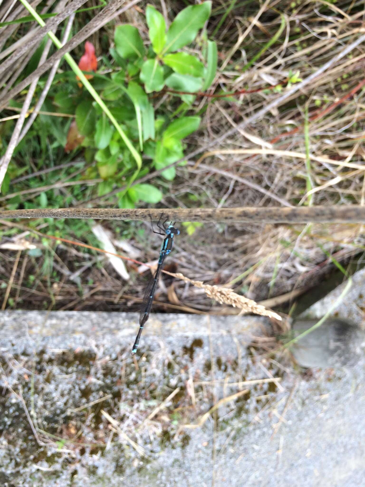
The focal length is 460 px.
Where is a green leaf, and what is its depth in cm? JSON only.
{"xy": [138, 106], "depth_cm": 30.8}
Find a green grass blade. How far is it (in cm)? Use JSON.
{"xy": [266, 45], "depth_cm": 36.5}
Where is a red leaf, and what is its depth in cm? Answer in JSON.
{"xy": [88, 60], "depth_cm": 31.8}
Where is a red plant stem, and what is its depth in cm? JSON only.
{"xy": [224, 94], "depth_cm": 36.2}
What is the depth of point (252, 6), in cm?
37.3
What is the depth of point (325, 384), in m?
0.489
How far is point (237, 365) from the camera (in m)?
0.457
